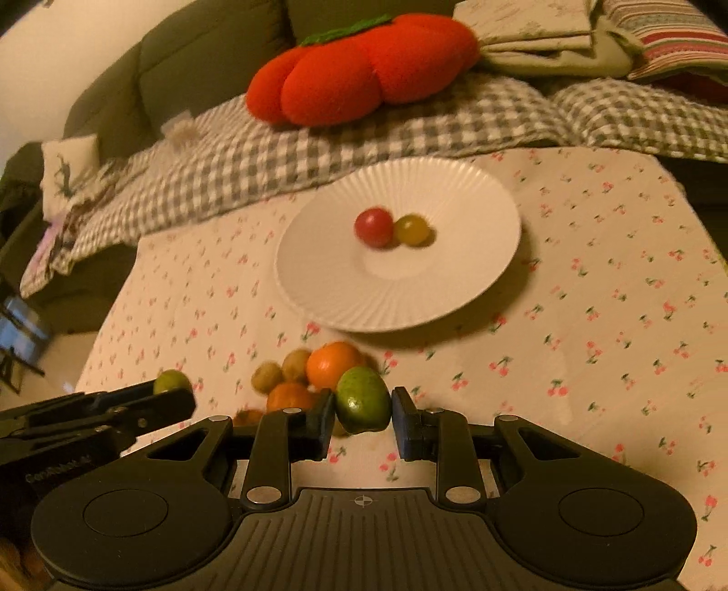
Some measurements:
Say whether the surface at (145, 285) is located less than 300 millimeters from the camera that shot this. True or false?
false
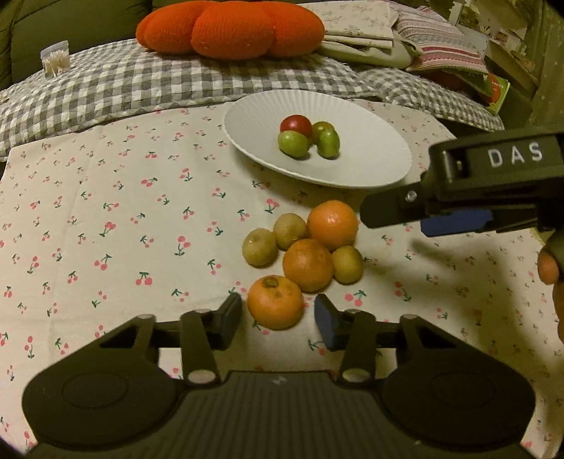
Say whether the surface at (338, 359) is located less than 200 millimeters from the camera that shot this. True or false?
true
